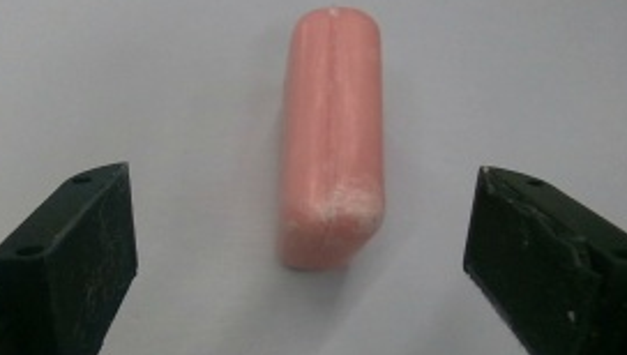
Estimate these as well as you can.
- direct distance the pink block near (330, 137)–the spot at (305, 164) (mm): 11
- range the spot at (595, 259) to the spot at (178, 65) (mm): 177
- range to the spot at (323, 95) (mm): 152
